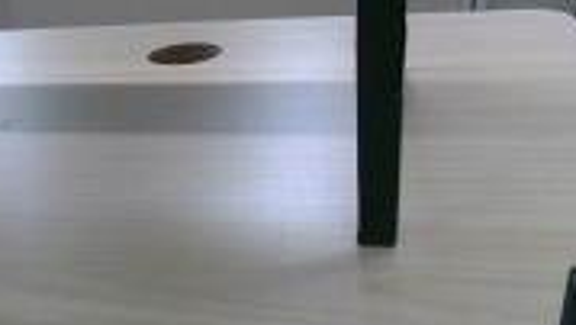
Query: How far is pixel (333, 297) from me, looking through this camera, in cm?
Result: roughly 21.0 cm
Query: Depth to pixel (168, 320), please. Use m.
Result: roughly 0.200 m
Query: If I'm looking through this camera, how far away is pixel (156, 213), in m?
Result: roughly 0.261 m
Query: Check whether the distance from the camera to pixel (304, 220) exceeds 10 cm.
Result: yes
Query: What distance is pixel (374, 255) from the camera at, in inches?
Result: roughly 9.1 in
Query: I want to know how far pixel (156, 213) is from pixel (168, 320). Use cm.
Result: roughly 6.8 cm
